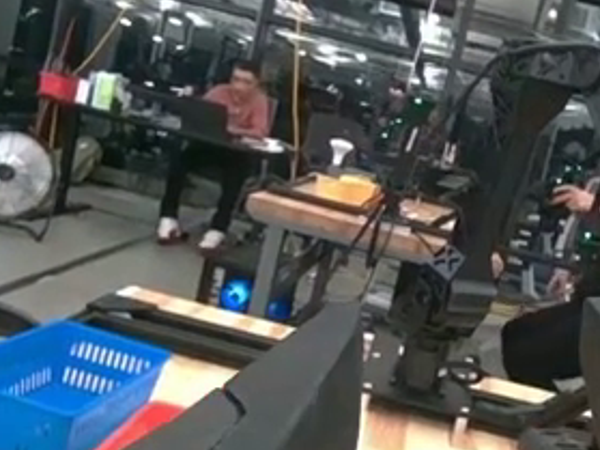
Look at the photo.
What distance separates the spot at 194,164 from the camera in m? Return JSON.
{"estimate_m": 4.32}

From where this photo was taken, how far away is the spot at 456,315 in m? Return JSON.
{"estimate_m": 0.74}

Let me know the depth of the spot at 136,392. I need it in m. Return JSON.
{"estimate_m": 0.62}

